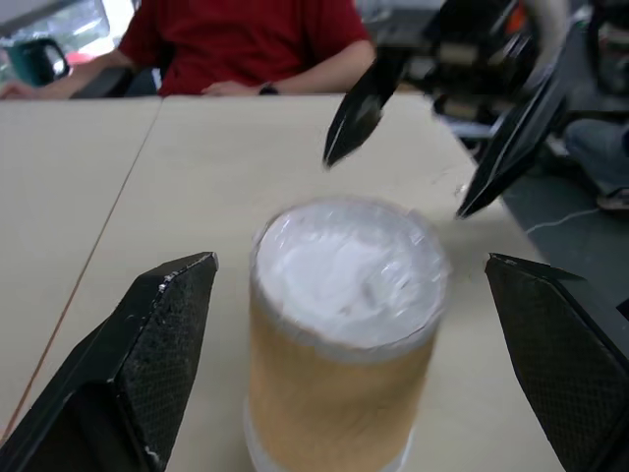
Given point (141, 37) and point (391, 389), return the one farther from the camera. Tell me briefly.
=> The farther one is point (141, 37).
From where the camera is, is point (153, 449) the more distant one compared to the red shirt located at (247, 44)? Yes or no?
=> no
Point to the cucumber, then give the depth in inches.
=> This image doesn't seem to have a cucumber in it.
